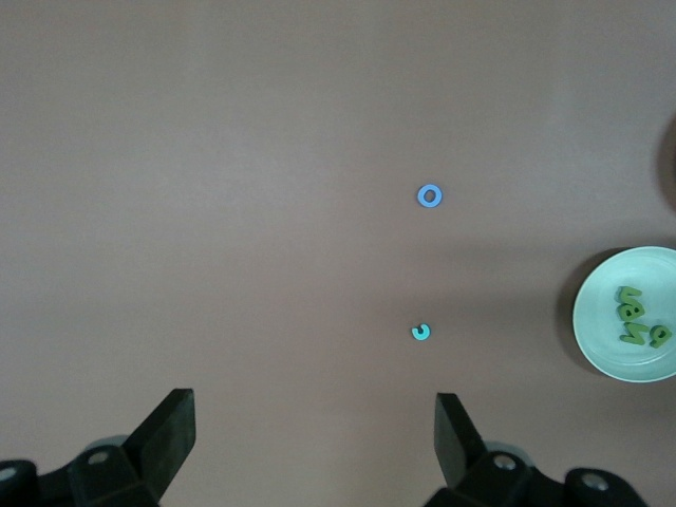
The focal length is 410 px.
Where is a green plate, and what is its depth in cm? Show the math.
Location: (646, 268)
Opposite edges: (624, 251), (624, 379)
Apparent span = 379 − 251 = 128 px
Actual span ≈ 18.7 cm
Depth = focal length × actual span / apparent span = 410 × 18.7 / 128 = 59.9 cm
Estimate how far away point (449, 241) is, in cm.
60.3
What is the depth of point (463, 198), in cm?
59.5
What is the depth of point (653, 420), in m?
0.619
